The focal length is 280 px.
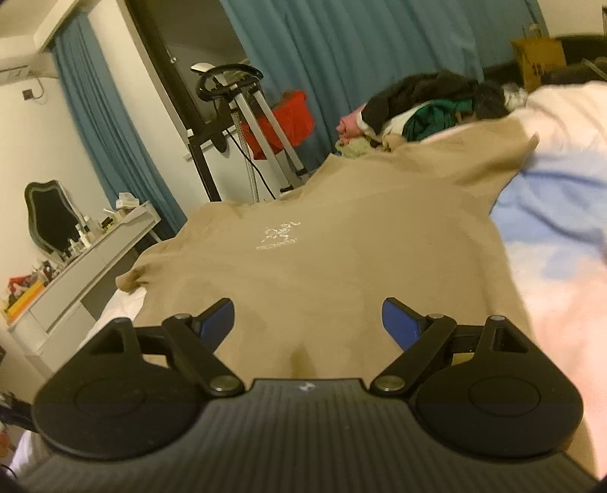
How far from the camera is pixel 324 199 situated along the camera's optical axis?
1.319ft

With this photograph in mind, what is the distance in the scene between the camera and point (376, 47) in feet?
3.748

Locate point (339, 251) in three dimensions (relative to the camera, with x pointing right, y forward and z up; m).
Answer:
(0.032, 0.287, -0.014)

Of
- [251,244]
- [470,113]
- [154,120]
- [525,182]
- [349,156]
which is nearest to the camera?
[525,182]

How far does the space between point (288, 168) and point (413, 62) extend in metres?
0.853

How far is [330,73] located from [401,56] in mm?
383

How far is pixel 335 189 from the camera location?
1.343 ft

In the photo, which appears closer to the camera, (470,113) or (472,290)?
(472,290)

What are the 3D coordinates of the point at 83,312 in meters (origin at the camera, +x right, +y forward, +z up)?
(-0.999, 0.918, -0.330)

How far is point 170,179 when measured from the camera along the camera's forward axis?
1.767m

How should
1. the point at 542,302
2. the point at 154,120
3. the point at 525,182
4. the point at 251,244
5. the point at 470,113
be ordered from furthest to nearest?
the point at 154,120
the point at 470,113
the point at 251,244
the point at 525,182
the point at 542,302

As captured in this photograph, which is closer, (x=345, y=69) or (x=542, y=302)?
(x=542, y=302)

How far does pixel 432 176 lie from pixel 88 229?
174.7 centimetres

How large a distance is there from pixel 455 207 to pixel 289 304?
185mm

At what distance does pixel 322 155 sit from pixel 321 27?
0.692 m

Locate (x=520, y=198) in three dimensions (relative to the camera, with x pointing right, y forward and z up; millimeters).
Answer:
(215, 225, 40)

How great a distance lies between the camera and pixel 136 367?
54 mm

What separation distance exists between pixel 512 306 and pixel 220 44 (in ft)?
6.260

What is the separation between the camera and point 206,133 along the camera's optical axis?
160.2 centimetres

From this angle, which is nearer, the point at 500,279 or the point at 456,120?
the point at 500,279

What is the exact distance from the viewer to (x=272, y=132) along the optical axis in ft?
3.624

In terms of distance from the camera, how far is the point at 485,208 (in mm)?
229

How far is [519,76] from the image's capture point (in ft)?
3.322
